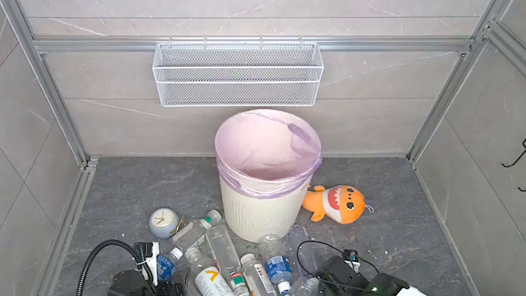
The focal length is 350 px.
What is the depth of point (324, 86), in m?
1.05
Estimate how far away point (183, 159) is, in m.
1.23
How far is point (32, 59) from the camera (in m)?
0.94
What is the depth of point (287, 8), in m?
0.87
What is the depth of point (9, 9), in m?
0.84
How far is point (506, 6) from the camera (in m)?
0.84
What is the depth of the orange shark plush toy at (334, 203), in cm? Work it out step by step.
Actual span: about 10.7 cm
Edge pixels: (333, 221), (334, 185)
Span in pixels = sqrt((334 - 333)^2 + (221 - 185)^2) = 36 px
Distance = focal length * actual span / span in pixels = 350 * 10.7 / 36 = 104.0 cm
